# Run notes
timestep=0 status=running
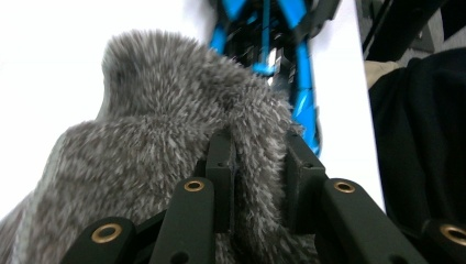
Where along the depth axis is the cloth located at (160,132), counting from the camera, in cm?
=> 10.2 centimetres
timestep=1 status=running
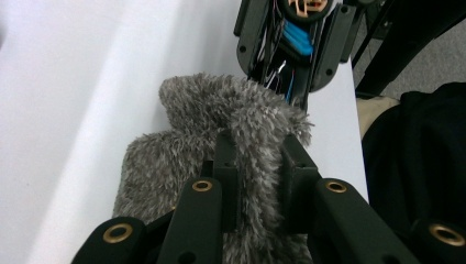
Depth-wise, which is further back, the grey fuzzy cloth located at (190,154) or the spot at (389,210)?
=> the spot at (389,210)
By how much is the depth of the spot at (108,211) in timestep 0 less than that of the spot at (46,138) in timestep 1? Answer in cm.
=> 9.3 centimetres
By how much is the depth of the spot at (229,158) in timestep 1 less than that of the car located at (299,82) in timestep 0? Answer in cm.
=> 5.5 centimetres
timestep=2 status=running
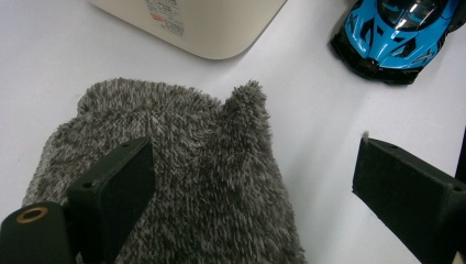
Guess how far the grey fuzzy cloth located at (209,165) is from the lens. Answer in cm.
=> 12.2 centimetres
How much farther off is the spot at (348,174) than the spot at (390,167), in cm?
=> 7.7 centimetres
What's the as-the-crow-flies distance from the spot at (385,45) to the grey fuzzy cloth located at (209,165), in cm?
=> 14.9 centimetres
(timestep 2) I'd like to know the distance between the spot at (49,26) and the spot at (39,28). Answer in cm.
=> 0.9 centimetres
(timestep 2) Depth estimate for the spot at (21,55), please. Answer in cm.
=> 19.5 centimetres
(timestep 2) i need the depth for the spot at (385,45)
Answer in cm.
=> 16.7 centimetres
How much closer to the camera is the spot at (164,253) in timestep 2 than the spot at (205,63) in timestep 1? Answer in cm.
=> 11.7 centimetres
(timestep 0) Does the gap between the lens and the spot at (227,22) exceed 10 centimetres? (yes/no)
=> yes
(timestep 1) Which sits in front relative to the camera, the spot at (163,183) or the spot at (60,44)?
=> the spot at (163,183)
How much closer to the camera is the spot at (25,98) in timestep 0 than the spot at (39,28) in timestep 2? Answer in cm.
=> 6.3 centimetres
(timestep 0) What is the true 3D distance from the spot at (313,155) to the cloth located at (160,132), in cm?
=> 6.3 centimetres
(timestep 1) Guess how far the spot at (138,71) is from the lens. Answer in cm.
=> 21.1 centimetres
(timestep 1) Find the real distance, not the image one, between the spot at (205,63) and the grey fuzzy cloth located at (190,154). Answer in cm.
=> 12.4 centimetres
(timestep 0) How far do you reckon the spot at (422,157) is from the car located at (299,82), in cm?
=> 16.5 centimetres
